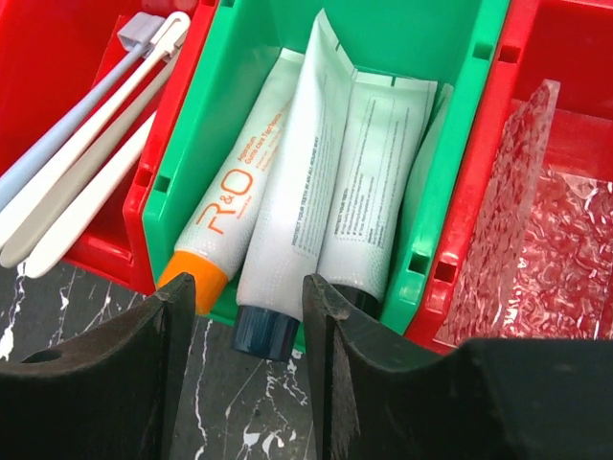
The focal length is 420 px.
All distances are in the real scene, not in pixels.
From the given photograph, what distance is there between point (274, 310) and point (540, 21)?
0.520 ft

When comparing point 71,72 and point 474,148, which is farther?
point 71,72

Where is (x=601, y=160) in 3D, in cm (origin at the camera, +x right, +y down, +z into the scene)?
(15.4, -3.6, 23.2)

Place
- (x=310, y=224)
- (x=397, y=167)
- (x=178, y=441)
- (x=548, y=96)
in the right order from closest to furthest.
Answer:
(x=548, y=96) < (x=310, y=224) < (x=397, y=167) < (x=178, y=441)

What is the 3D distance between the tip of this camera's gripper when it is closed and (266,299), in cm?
2.9

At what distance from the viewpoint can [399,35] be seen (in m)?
0.21

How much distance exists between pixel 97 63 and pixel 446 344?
0.26 m

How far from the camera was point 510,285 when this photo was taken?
0.15m

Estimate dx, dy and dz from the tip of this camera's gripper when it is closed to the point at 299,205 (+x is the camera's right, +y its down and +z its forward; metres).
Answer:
(0.018, -0.030, 0.038)

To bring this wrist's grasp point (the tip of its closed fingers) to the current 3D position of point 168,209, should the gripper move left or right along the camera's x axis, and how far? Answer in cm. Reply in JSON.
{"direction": "left", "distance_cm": 3.8}

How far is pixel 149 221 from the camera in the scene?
17.6 cm

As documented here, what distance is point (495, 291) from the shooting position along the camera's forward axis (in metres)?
0.15

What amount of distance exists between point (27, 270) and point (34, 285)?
70 mm

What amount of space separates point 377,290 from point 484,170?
62 mm

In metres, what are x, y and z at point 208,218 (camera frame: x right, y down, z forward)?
(-0.045, -0.005, 0.185)

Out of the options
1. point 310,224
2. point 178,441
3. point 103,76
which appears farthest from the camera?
point 103,76

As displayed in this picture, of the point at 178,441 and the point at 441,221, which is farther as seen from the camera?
the point at 178,441

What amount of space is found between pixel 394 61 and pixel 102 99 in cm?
17.2

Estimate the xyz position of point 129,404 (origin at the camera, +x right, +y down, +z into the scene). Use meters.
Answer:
(-0.033, 0.033, 0.074)

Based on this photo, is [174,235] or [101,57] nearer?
[174,235]

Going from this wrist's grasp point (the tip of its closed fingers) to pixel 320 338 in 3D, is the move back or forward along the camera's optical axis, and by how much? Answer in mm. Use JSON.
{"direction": "back", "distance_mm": 45}

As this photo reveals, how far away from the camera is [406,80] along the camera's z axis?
0.24 metres

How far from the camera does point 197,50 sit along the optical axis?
0.18 m

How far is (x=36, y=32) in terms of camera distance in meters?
0.21

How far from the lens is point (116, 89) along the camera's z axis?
248 millimetres

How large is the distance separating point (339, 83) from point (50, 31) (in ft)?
0.54

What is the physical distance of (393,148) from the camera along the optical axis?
0.21 meters
